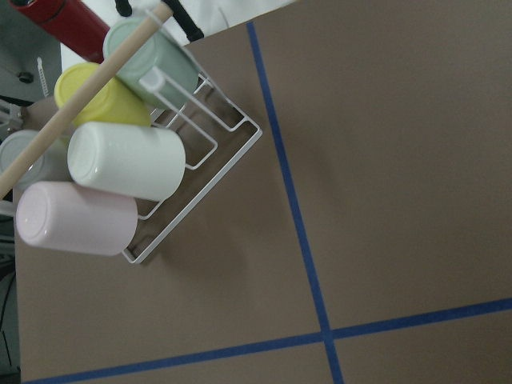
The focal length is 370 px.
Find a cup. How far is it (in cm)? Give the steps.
Location: (132, 160)
Edge pixels: (68, 153), (184, 168)
Size in the image = √((184 − 68)² + (168 − 153)²) = 117 px
True size ≈ 10.2 cm
Depth = focal length × true size / size in the image = 370 × 10.2 / 117 = 32.3 cm
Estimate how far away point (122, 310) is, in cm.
45.6
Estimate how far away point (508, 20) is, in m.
0.389
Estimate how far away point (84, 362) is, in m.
0.458
